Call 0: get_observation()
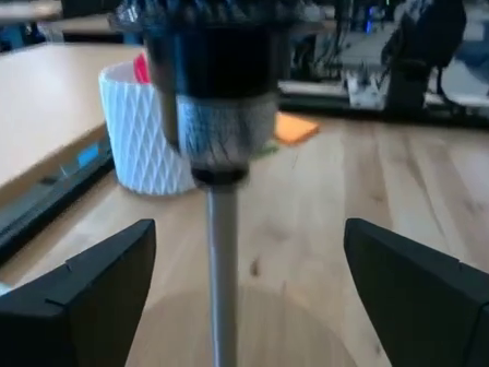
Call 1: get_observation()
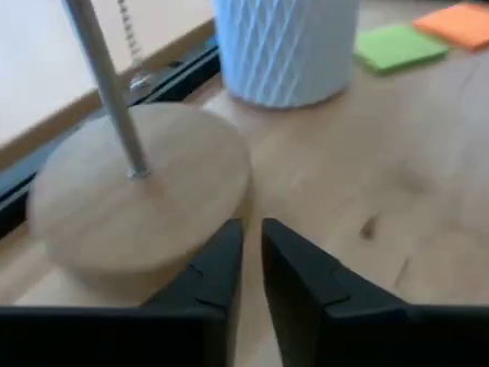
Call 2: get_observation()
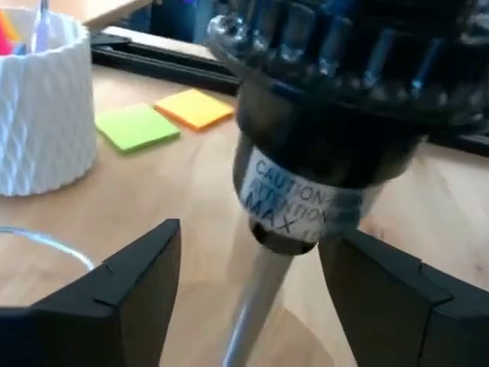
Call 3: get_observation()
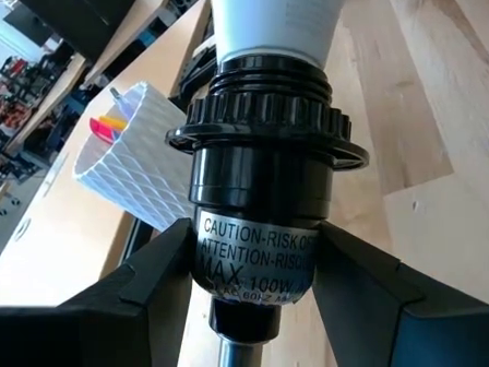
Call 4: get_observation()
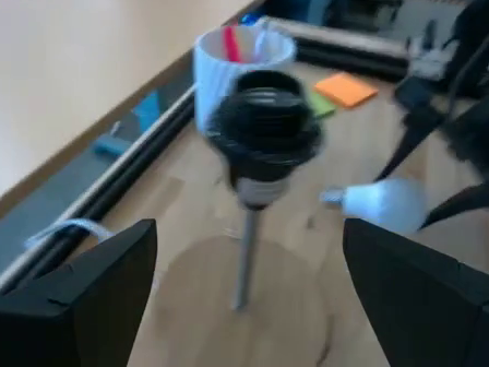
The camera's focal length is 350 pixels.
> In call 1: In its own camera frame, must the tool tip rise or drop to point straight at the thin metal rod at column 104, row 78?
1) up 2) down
1
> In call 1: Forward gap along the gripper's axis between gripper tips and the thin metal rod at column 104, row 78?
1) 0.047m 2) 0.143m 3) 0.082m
3
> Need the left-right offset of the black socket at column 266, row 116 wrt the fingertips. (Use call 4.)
0.007m to the right
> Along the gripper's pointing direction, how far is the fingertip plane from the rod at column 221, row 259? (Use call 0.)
0.013m
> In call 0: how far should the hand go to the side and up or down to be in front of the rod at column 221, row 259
0.011m to the left; 0.018m down
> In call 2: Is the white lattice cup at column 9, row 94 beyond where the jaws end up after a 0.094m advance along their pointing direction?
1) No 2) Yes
2
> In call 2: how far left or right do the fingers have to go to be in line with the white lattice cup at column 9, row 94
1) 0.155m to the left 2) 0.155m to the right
1
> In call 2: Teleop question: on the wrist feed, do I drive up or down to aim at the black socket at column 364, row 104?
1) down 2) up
2
